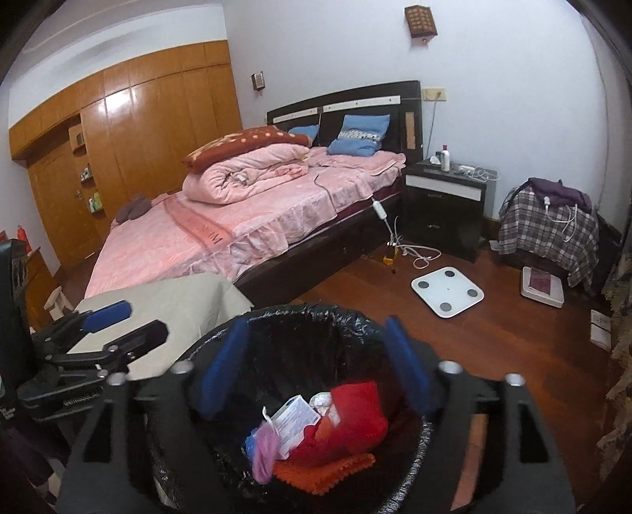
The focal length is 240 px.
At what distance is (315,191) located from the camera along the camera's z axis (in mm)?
1140

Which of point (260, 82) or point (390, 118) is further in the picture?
point (260, 82)

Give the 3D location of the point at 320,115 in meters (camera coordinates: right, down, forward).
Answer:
(0.031, -1.289, 1.891)

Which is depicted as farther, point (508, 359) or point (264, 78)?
point (264, 78)

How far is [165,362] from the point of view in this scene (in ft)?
1.01

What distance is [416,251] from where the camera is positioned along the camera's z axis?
4.391 feet

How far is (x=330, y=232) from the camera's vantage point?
1.18 m

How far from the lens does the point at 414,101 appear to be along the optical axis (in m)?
1.24

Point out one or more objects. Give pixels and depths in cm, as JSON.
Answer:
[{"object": "cloth", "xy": [356, 415], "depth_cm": 26.4}, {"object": "mask", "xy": [264, 451], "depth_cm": 26.5}]

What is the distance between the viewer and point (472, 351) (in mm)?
720

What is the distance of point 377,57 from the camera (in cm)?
125.7

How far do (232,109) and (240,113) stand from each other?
0.14 meters

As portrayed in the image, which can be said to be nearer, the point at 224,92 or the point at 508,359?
the point at 508,359

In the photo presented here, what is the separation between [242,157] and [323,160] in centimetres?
64.5

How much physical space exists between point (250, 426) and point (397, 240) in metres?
1.29

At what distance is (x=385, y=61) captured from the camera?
123.8 centimetres

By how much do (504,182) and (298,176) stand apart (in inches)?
49.92

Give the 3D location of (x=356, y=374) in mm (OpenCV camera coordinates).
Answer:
(55, 164, 317)
